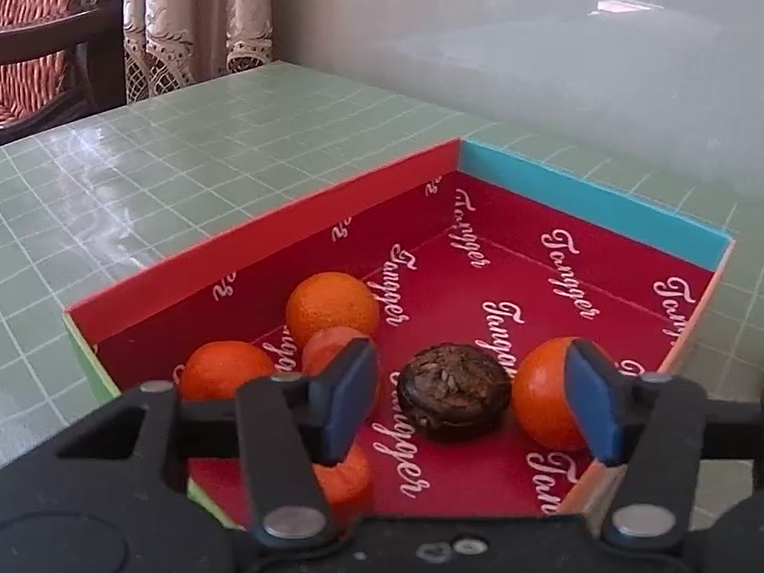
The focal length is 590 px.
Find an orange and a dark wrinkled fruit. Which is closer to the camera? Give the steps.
Orange: at (327, 298), depth ≈ 23.3 cm
Dark wrinkled fruit: at (451, 388), depth ≈ 20.7 cm
Compare the depths: 20.7 < 23.3
Closer to the camera: dark wrinkled fruit
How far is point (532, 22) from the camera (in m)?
0.524
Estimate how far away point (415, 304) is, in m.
0.286
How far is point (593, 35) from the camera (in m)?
0.494
